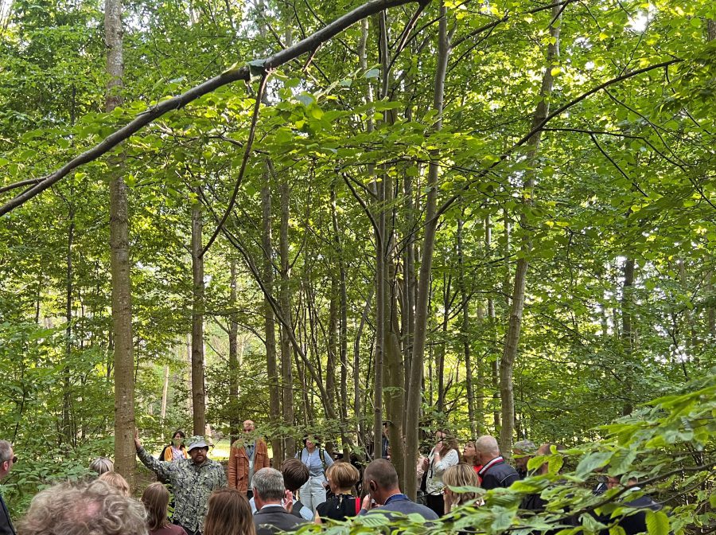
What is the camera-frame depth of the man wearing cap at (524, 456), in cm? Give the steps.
Edges: (533, 442), (519, 478)
True size across the view ~ 38.1 cm
Apparent size = sqrt((533 - 519)**2 + (478 - 442)**2) = 39 px
Focal length ~ 560 px
Depth = focal length * true size / apparent size = 560 * 38.1 / 39 = 547.1 cm
